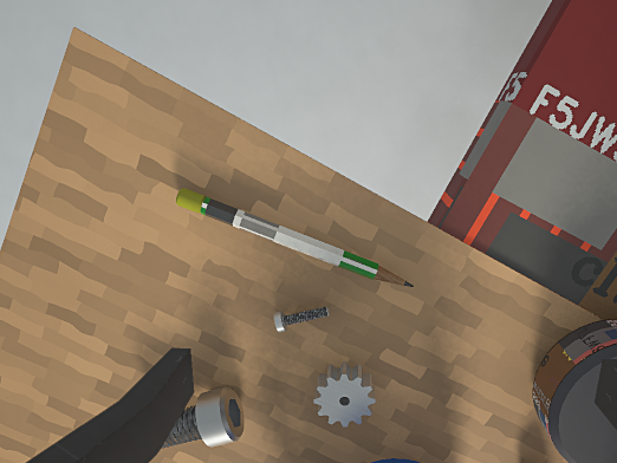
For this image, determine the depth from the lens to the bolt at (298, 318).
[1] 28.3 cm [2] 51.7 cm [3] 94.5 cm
1
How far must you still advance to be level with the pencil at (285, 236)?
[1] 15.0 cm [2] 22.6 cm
1
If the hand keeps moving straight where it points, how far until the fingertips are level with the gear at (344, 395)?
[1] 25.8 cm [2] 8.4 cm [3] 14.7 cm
3
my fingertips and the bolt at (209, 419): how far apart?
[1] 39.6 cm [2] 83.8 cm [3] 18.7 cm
3
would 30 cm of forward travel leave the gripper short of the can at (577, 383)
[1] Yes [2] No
2
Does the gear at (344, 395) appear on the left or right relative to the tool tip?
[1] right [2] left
2
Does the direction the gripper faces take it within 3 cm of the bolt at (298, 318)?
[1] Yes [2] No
2
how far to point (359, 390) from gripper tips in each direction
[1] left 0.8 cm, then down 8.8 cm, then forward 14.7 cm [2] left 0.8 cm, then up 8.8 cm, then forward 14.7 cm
1
